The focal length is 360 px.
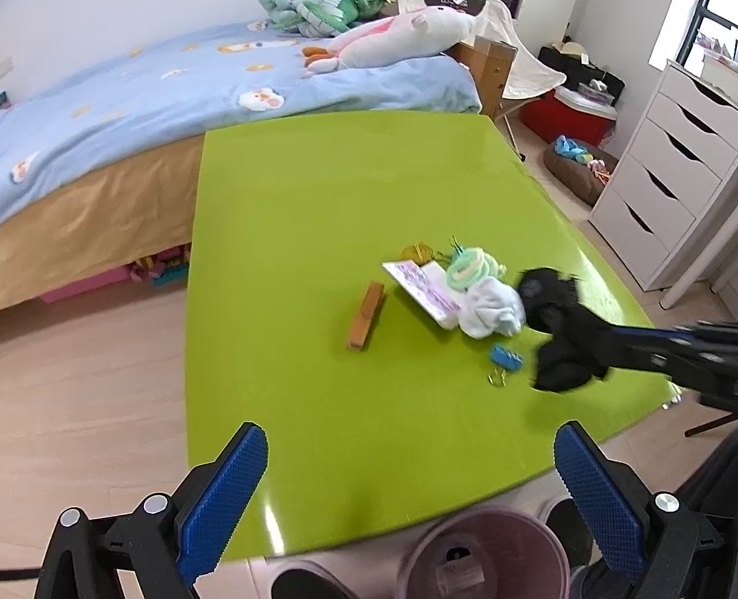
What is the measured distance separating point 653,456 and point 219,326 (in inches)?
34.61

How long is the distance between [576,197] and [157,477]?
1.551m

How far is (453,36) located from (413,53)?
0.317ft

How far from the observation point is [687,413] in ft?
2.058

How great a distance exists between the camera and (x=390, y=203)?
387 mm

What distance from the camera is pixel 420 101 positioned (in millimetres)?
580

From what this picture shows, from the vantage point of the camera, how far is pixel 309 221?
36.0 cm

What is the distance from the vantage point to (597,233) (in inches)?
41.51

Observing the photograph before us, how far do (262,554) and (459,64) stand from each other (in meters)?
0.811

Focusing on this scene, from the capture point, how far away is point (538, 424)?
9.15 inches

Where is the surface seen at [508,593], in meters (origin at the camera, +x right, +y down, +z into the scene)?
(0.195, 0.438, 0.367)

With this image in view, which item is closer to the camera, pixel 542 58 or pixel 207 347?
pixel 207 347

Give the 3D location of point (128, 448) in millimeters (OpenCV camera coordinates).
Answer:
(-484, 273, 541)

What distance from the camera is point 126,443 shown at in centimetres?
54.5

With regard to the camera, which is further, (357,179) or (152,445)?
(152,445)

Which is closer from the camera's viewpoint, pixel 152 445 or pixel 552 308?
pixel 552 308

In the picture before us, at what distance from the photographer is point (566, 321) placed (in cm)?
16.8

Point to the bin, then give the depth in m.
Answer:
[529, 566], 0.348 m
